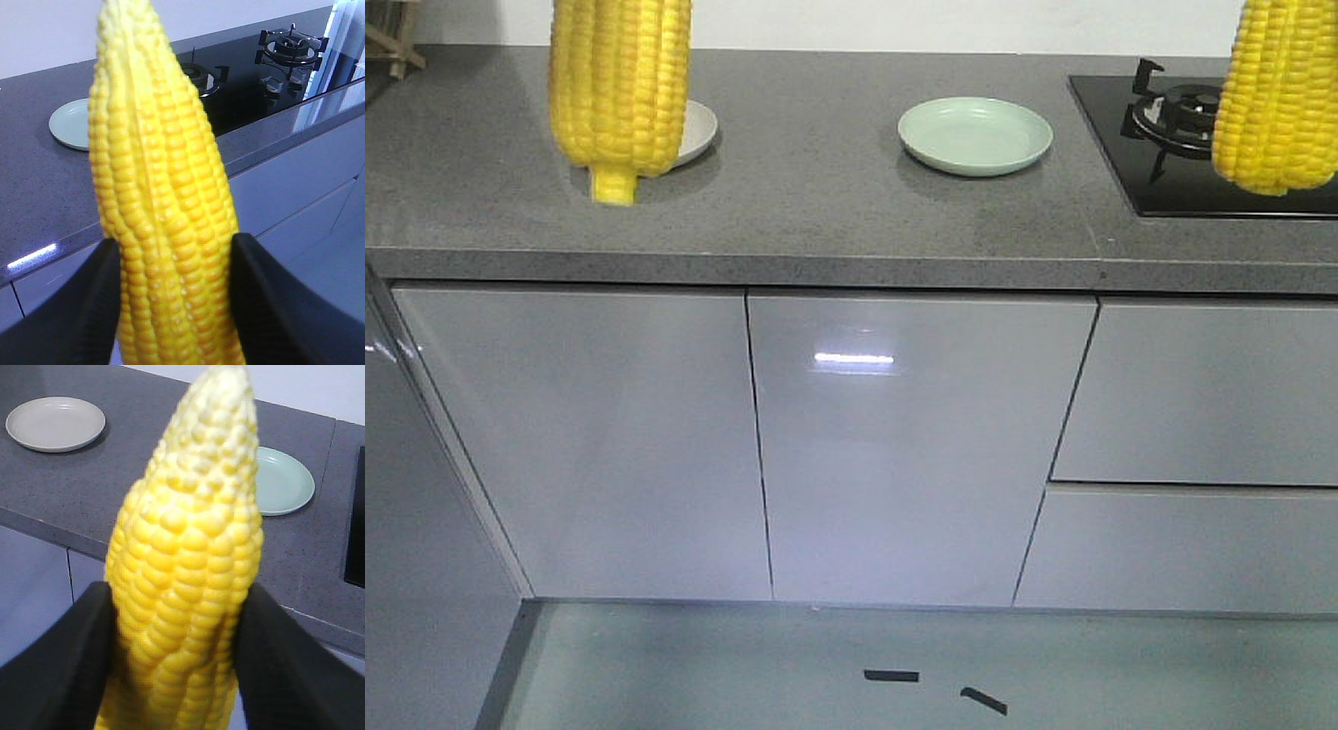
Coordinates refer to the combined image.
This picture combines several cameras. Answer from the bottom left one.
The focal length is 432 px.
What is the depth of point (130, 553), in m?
0.106
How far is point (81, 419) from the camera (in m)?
0.938
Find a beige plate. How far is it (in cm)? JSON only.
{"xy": [55, 424], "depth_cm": 92.1}
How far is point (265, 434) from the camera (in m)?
0.956
